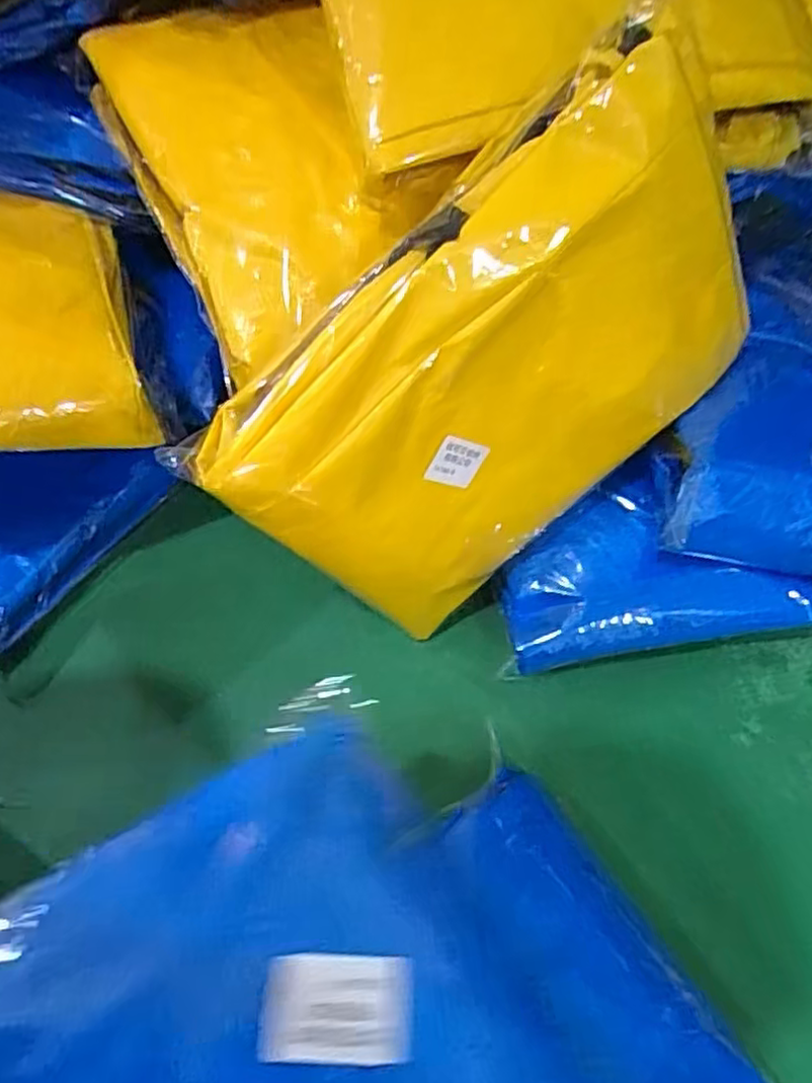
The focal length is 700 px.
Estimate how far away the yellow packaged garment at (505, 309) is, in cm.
42.1
